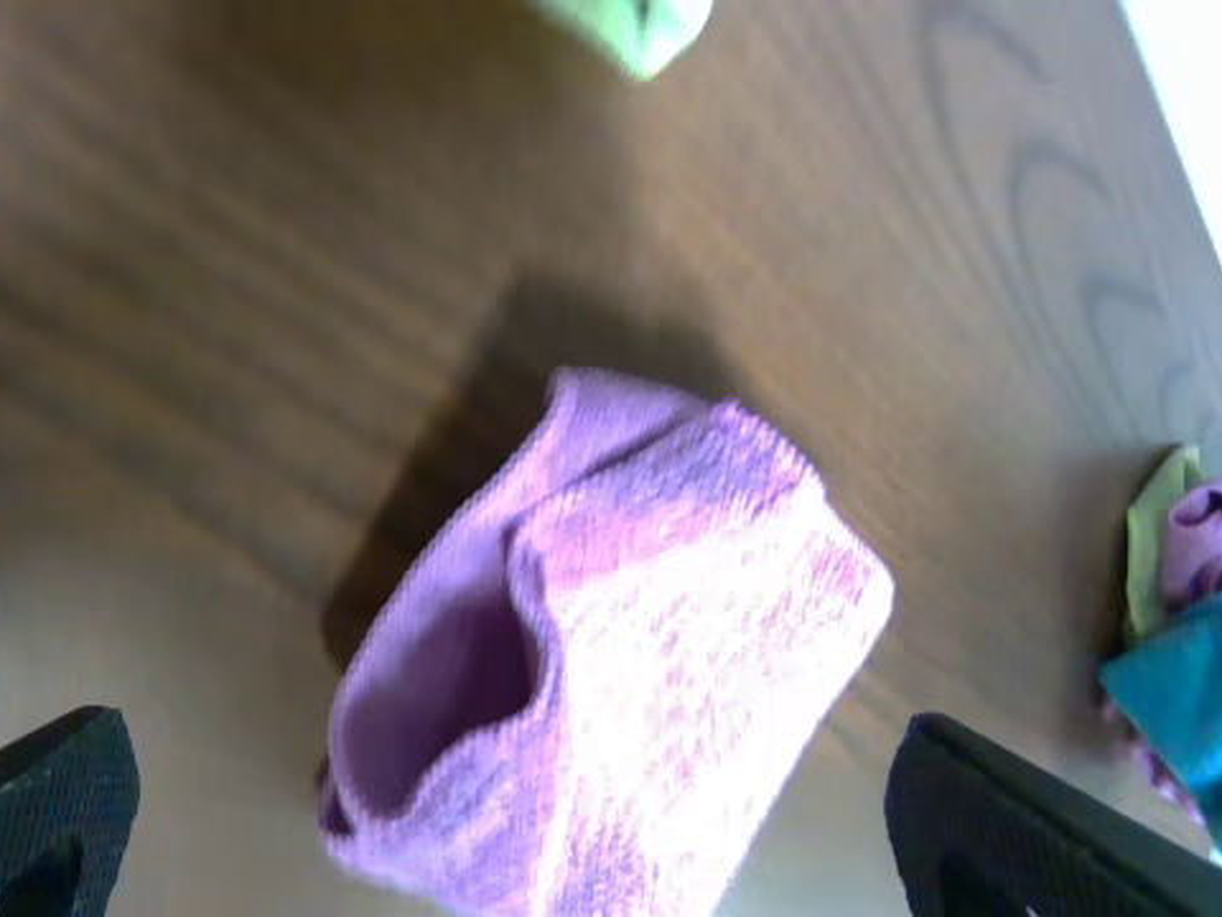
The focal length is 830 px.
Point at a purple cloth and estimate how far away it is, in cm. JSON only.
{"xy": [1205, 531], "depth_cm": 45.4}
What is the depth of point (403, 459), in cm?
18.9
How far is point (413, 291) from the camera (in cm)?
18.3
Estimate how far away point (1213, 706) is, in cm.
45.6
